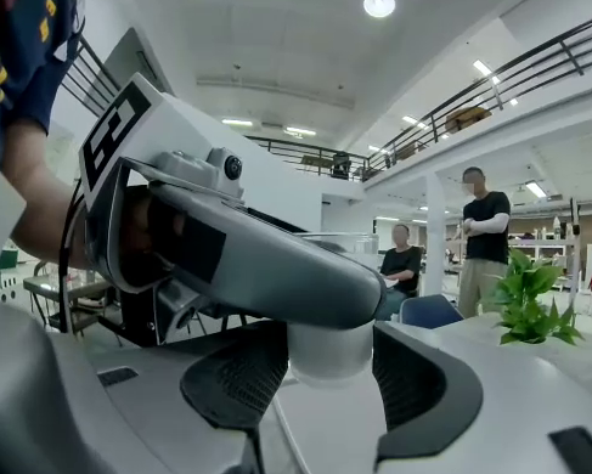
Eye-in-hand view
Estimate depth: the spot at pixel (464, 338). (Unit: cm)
42.9cm
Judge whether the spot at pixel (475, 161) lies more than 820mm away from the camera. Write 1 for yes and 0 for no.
1
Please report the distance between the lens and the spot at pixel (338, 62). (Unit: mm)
3889mm
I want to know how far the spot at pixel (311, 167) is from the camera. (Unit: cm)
502.3cm
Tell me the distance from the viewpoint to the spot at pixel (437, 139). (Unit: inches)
98.0in
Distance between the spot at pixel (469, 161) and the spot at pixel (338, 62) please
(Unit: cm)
461.1cm
